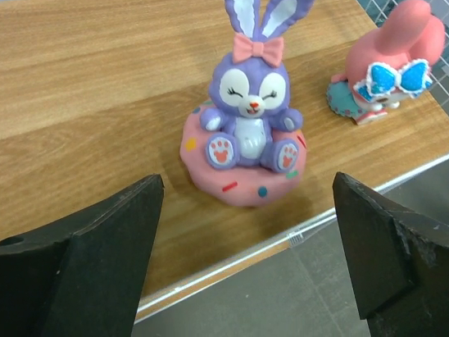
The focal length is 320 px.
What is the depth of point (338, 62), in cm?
21.1
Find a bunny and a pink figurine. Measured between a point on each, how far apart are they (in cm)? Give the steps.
Bunny: pixel (250, 83), depth ≈ 13.5 cm
Pink figurine: pixel (390, 61), depth ≈ 14.7 cm
Offset across the image ≈ 6.6 cm
Depth offset = 14.7 - 13.5 = 1.2 cm
Total distance = sqrt(offset across the image^2 + depth offset^2) = sqrt(6.6^2 + 1.2^2) = 6.7 cm
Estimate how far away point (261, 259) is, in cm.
54.1
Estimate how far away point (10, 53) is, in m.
0.176
